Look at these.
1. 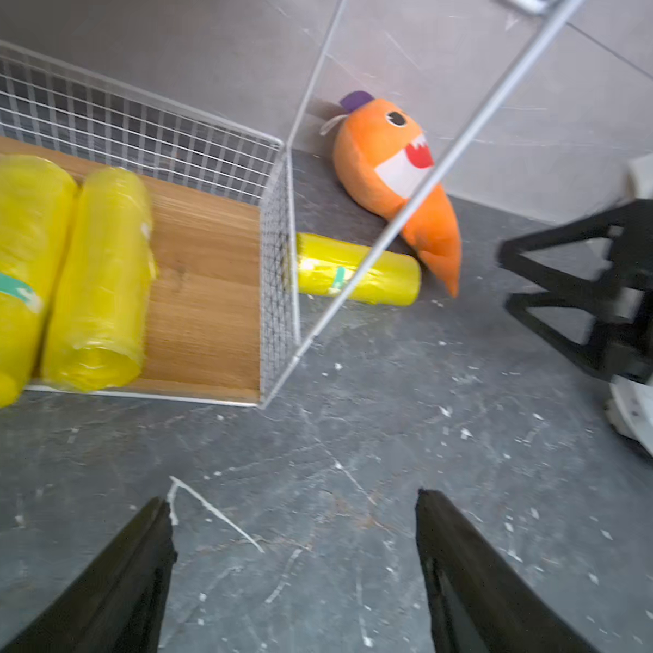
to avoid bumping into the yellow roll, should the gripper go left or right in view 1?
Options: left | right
right
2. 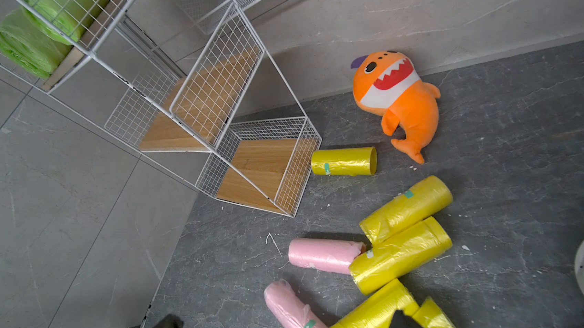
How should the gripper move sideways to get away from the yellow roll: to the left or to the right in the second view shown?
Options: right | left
left
